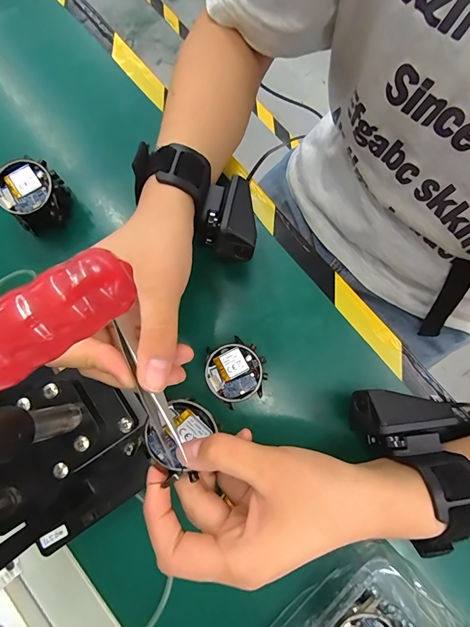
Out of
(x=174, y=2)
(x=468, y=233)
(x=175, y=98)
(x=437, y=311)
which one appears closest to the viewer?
(x=175, y=98)

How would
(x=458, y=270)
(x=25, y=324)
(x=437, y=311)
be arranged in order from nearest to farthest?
(x=25, y=324), (x=458, y=270), (x=437, y=311)

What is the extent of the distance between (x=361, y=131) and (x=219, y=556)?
343mm

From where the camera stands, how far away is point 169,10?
1.225 m

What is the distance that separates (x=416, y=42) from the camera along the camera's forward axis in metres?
0.236

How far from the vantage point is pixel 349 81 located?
327 mm

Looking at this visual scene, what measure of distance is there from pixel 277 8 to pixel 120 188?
0.361 m

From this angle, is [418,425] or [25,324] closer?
[25,324]

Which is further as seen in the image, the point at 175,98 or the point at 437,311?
the point at 437,311

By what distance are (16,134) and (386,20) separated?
0.423m

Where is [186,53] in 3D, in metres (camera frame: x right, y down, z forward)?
(-0.038, -0.207, 0.282)

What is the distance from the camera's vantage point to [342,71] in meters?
0.328

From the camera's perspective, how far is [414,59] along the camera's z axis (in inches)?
9.59

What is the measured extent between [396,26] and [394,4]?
13 millimetres

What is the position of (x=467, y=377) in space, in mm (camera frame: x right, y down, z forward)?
(668, 184, 1019)

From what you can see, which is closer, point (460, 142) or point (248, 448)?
point (248, 448)

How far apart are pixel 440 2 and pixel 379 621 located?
1.292 ft

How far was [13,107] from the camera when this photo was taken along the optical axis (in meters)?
0.414

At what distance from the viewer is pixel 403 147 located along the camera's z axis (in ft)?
1.001

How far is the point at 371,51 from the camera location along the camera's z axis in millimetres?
270

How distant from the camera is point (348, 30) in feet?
0.926

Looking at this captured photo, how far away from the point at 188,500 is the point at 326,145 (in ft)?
1.366

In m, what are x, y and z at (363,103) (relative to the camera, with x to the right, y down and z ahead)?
(0.110, -0.179, 0.302)
